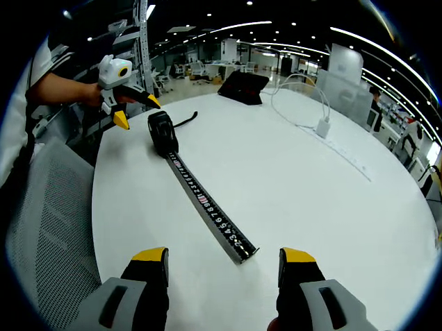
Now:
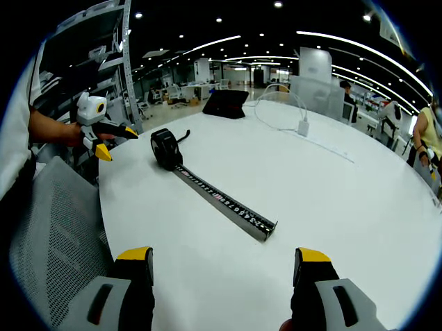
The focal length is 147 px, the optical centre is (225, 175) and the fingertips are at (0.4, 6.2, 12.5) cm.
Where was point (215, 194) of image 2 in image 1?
[200, 196]
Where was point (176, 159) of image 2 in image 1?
[172, 146]
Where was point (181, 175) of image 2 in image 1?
[172, 165]
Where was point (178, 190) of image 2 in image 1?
[167, 182]
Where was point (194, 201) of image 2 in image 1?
[179, 199]
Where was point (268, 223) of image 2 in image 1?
[249, 245]
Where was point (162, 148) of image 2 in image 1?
[156, 133]
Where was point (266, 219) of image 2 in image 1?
[248, 241]
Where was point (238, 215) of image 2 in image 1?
[218, 228]
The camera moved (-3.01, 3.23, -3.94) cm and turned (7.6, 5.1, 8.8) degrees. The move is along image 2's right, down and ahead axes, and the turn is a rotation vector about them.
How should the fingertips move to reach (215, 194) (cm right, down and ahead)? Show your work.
In image 1: (200, 196)
Lens distortion: small
Without the rotation = (200, 196) rotated by (-7.6, -5.1, -8.8) degrees = (191, 222)
Shift in y = 222 - 194 = 28 px
Pixels from centre = 222 - 175 = 47 px
Depth = (focal length · move down - pixels from centre · move ahead) / shift = (147 · 3.23 - 47 · (-3.94)) / 28 = (474.81 - (-185.18)) / 28 = 659.99 / 28 = 23.6 cm
Right of the camera = (x - centre x) · depth / focal length = (215 - 225) · 23.6 / 147 = -1.6 cm
Down from the camera = (y - centre y) · depth / focal length = (194 - 175) · 23.6 / 147 = 3.1 cm
Offset = (right, down, depth) - fingertips = (-1.6, 3.1, 23.6) - (0.4, 6.2, 12.5) = (-2.0, -3.1, 11.1) cm
Would the fingertips close on that exact spot? no
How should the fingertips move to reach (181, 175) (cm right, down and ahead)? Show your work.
In image 1: (172, 165)
Lens distortion: small
Without the rotation = (172, 165) rotated by (-7.6, -5.1, -8.8) degrees = (157, 194)
Shift in x = 157 - 181 = -24 px
Pixels from centre = 157 - 225 = -68 px
Depth = (focal length · move right - pixels from centre · move ahead) / shift = (147 · (-3.01) - (-68) · (-3.94)) / (-24) = (-442.47 - 267.92) / (-24) = -710.39 / (-24) = 29.6 cm
Right of the camera ≈ -9.1 cm
Down from the camera ≈ -0.1 cm
Offset = (right, down, depth) - fingertips = (-9.1, -0.1, 29.6) - (0.4, 6.2, 12.5) = (-9.5, -6.3, 17.1) cm
Would the fingertips close on that exact spot? no
